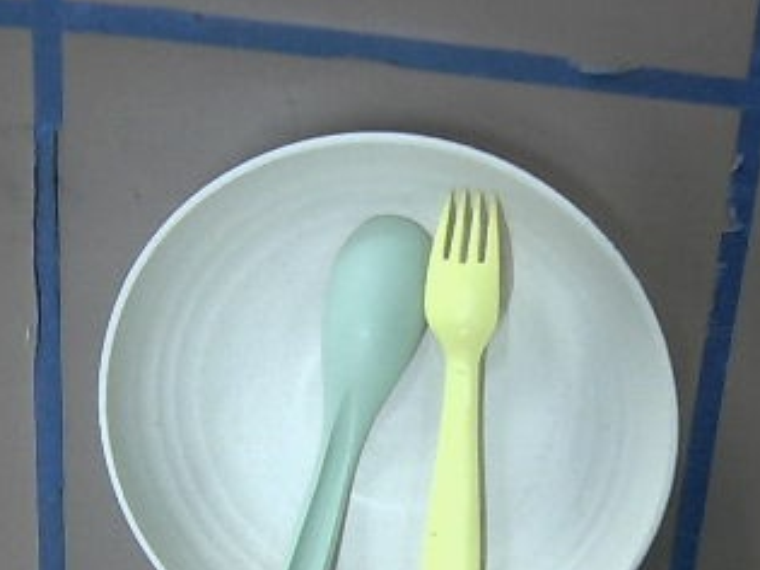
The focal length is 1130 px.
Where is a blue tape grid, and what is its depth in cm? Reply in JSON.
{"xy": [56, 18], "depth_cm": 37.5}
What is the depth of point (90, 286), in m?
0.404
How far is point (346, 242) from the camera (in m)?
0.392
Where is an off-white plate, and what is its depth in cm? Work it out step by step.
Position in the image: (211, 356)
Edges: (100, 413), (676, 413)
Span in pixels = 676 - 100 = 576 px
Physical span: about 20.1 cm
Depth = focal length * physical span / span in pixels = 1130 * 20.1 / 576 = 39.4 cm
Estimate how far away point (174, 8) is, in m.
0.374
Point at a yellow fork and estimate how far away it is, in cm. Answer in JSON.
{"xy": [462, 291], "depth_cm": 38.0}
